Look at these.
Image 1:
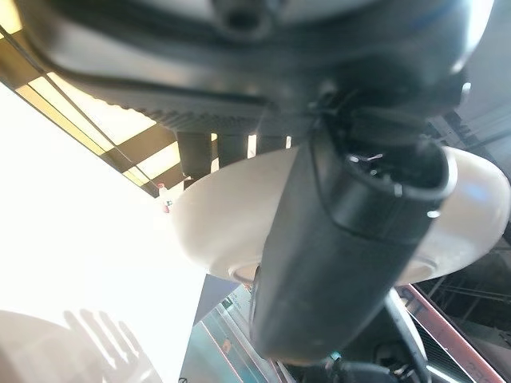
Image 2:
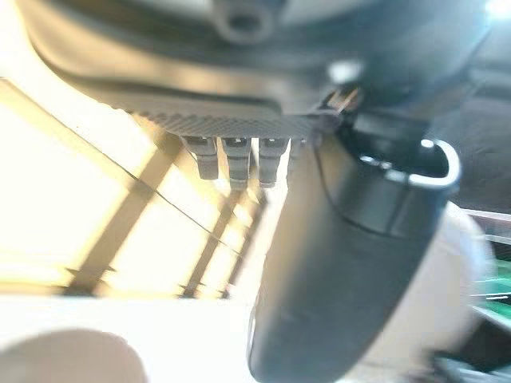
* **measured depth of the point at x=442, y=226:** 12.6 centimeters
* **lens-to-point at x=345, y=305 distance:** 6.5 centimeters
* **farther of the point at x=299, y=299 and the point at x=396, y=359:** the point at x=396, y=359
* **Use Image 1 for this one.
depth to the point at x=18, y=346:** 13.9 centimeters
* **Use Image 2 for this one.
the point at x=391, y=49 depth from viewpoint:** 4.5 centimeters
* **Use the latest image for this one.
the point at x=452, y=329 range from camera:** 14.9 centimeters
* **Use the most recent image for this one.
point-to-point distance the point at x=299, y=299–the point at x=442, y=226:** 10.1 centimeters
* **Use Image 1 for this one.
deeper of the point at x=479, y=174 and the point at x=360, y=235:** the point at x=479, y=174
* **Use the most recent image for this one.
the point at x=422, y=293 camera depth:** 14.3 centimeters
